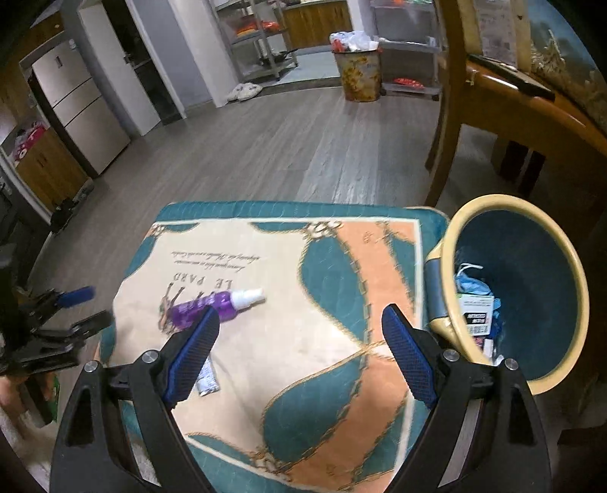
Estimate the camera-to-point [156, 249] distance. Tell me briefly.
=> Point [156, 249] has a depth from the camera of 0.374 meters.
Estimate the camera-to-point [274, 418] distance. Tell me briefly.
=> Point [274, 418] has a depth from the camera of 0.191 meters.
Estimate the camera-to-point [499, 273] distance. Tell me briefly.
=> Point [499, 273] has a depth from the camera of 0.313 meters.
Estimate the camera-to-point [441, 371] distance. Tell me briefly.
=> Point [441, 371] has a depth from the camera of 0.063 meters.
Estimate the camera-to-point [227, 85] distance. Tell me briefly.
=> Point [227, 85] has a depth from the camera of 1.531 meters.
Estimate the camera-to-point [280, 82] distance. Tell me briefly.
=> Point [280, 82] has a depth from the camera of 1.552 meters.
